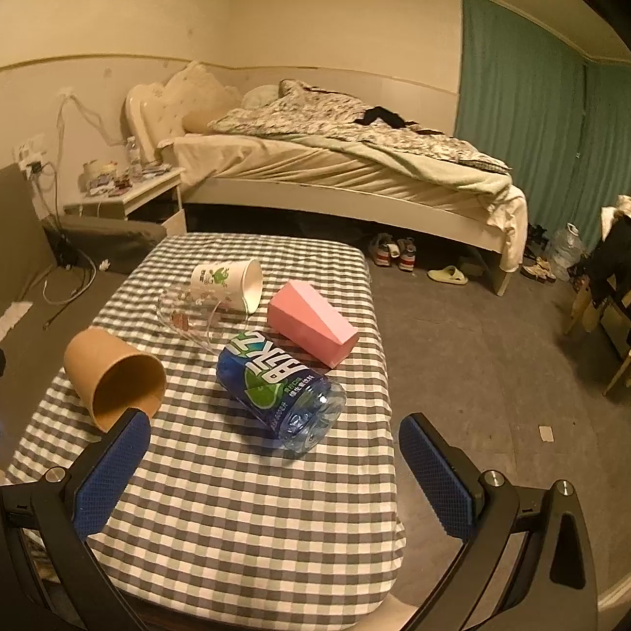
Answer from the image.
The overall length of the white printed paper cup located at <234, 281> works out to 0.098 m.
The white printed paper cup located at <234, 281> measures 0.058 m across.
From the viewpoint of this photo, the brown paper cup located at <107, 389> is 0.297 m away.
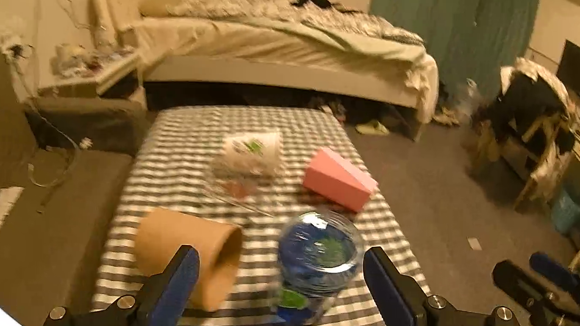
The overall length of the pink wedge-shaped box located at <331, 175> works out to 0.095 m.
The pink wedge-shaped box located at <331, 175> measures 0.059 m across.
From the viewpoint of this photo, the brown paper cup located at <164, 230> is 0.216 m away.
